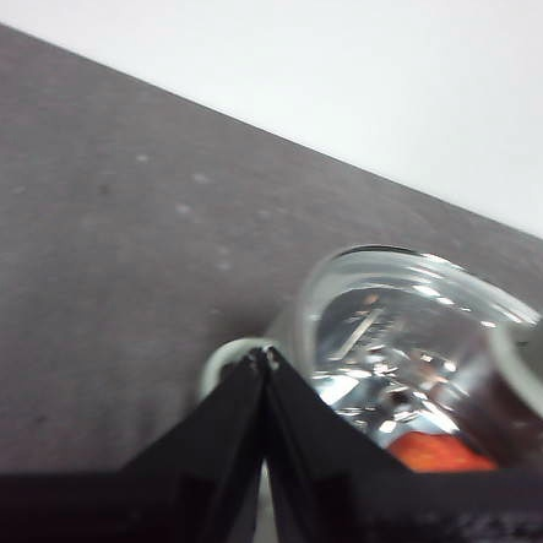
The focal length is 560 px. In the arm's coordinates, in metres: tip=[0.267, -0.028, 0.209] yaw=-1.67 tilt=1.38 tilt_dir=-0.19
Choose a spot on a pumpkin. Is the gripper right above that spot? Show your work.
Pumpkin: pixel (438, 452)
Spot straight below the gripper: below the image
Offset right in the image ≈ 0.137 m
Offset up in the image ≈ 0.082 m
Image right, in the arm's axes = (cos(yaw), sin(yaw)) = (cos(-1.67), sin(-1.67)) = (-0.099, -0.995)
Image up, in the arm's axes = (-sin(yaw), cos(yaw)) = (0.995, -0.099)
Move = offset right × image right + offset up × image up = 0.137 × (-0.099, -0.995) + 0.082 × (0.995, -0.099) = (0.068, -0.144) m
New position = tip + move = (0.267, -0.028) + (0.068, -0.144) = (0.335, -0.172) m
Length of the move = √(0.068² + (-0.144)²) = 0.159 m
Lined up (within 0.02 m)? 0.159 ≥ 0.02, so no
